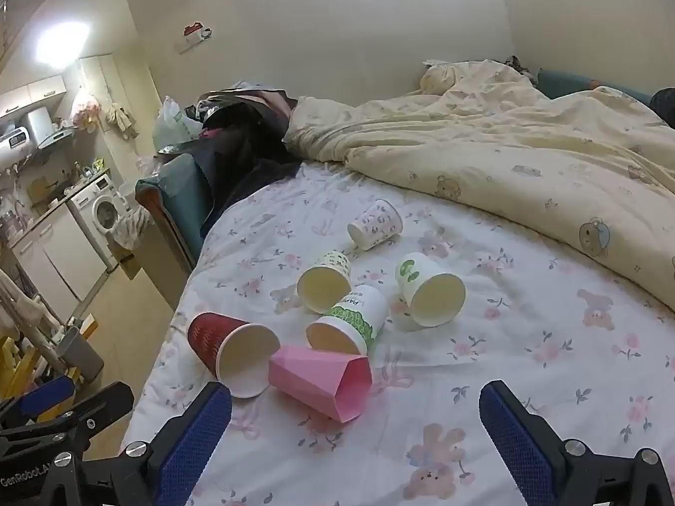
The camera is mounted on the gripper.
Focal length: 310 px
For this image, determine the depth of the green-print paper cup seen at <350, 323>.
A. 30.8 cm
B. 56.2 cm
A
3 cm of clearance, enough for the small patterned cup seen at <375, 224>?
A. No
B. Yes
A
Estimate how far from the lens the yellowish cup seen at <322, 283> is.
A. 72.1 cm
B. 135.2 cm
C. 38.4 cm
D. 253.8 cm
C
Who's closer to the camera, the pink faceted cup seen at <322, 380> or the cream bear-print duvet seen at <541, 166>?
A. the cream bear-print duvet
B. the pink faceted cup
B
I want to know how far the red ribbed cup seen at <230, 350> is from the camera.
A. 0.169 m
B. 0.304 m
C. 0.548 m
B
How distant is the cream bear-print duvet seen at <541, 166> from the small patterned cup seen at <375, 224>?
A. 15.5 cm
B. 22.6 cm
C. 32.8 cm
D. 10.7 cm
C
